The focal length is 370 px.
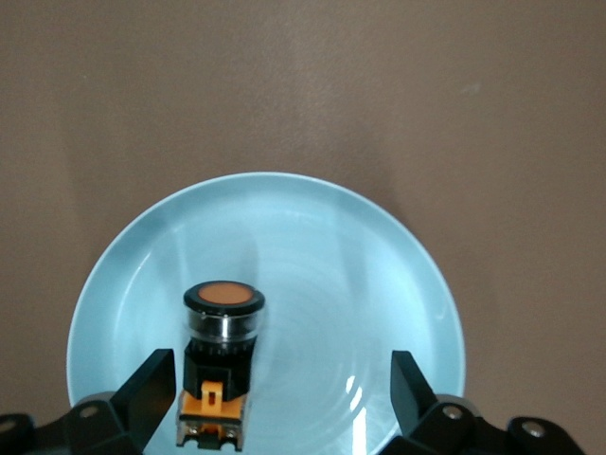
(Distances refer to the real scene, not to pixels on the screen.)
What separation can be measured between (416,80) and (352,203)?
7.3 centimetres

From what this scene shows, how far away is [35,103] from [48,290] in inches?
3.70

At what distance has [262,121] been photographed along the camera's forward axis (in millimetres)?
185

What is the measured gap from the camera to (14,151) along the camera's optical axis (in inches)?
7.17

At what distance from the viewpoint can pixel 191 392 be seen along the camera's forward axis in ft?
0.508

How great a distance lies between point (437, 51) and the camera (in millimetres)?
185

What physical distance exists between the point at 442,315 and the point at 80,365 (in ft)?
0.573

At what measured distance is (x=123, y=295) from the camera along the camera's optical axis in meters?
0.181

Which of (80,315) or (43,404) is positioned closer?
(80,315)

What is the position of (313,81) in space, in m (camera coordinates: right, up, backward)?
(0.004, 0.076, -0.184)

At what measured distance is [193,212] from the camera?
0.584 ft

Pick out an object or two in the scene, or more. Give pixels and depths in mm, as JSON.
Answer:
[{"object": "plate", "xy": [322, 245], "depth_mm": 185}, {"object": "switch", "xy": [221, 351], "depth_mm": 153}]

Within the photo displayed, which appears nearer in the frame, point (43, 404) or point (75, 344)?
point (75, 344)

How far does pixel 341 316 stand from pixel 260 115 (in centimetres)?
11.0

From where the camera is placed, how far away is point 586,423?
19.9cm

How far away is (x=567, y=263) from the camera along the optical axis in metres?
0.193

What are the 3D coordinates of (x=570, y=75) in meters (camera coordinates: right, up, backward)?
(0.137, 0.081, -0.188)
